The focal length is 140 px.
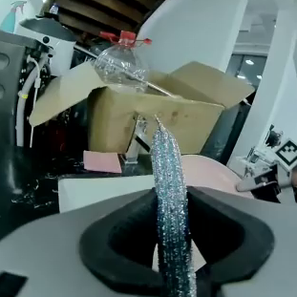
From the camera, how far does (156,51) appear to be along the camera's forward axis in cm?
144.8

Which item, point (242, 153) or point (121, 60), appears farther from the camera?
point (242, 153)

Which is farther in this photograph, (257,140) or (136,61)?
(257,140)

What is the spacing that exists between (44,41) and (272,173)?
1.425 metres

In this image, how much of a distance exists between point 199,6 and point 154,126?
4.462 feet

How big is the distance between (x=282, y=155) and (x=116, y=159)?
0.464 meters

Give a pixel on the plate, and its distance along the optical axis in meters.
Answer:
(206, 174), 0.371 meters

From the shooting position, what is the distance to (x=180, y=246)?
0.091m

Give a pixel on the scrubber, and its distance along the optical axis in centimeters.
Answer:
(172,210), 9.4 centimeters

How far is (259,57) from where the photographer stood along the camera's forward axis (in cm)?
363.9

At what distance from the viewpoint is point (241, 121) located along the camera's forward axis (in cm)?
145.6

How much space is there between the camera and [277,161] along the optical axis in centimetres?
26.3

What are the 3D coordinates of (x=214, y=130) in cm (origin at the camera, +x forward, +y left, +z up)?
(115.3, -56.6, 14.2)

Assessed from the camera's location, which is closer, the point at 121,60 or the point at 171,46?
the point at 121,60

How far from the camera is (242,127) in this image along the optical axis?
1.470m

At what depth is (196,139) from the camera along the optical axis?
677mm

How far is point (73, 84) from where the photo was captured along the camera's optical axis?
1.477 ft

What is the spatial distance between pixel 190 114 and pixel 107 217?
1.784ft

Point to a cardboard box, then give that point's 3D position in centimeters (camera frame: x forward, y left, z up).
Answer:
[147,110], at (47.2, 0.5, 12.7)

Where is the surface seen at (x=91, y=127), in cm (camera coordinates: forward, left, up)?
(53.8, 22.0, 7.4)
